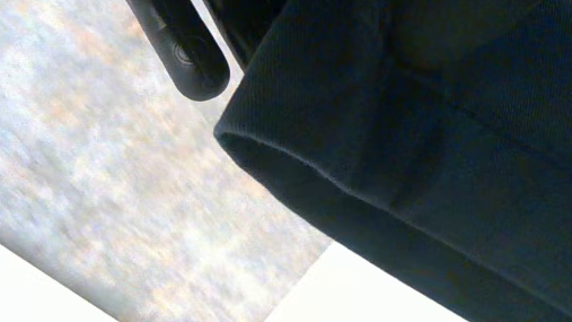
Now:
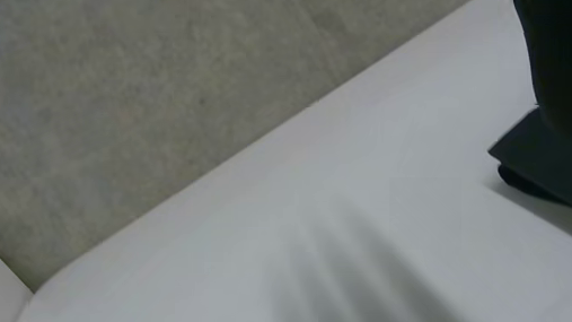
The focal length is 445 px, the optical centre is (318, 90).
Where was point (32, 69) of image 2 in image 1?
[156, 170]
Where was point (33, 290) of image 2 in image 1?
out of view
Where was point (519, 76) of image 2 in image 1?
out of view
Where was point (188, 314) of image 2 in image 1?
out of view
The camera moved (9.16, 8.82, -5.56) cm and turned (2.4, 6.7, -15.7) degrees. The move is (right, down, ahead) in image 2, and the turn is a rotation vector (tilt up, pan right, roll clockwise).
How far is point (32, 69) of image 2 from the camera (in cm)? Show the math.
Same point in image 1: (156, 170)
Lens distortion: small
With the camera's turn undone = (156, 170) rotated by (-2.4, -6.7, 15.7) degrees = (74, 137)
Parallax in y = 137 − 69 = 68 px
Pixels from centre = 137 − 90 = 47 px
Depth = (focal length × move down − pixels from centre × move ahead) / parallax = (445 × 8.82 − 47 × (-5.56)) / 68 = (3924.9 − (-261.32)) / 68 = 4186.22 / 68 = 61.6 cm
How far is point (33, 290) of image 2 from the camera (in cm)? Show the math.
Same point in image 1: out of view, so can't triangulate
Depth by eye ≈ 65.0 cm
